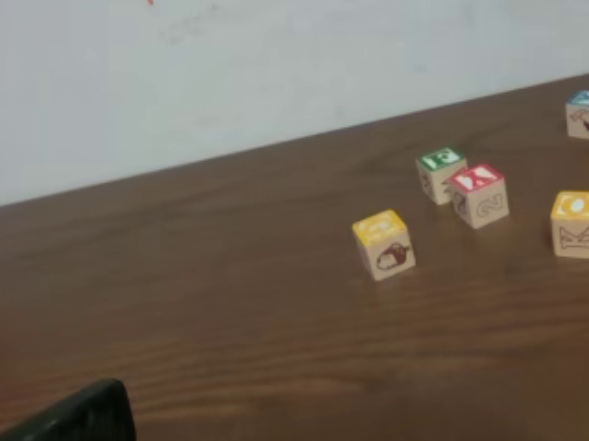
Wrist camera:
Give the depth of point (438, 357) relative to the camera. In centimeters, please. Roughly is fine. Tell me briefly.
It's about 32 cm away.
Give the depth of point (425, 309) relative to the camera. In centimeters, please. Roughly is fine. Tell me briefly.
It's about 36 cm away.
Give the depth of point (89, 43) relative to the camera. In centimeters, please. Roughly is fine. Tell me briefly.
It's about 60 cm away.
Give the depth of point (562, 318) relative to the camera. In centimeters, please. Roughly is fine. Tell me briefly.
It's about 31 cm away.
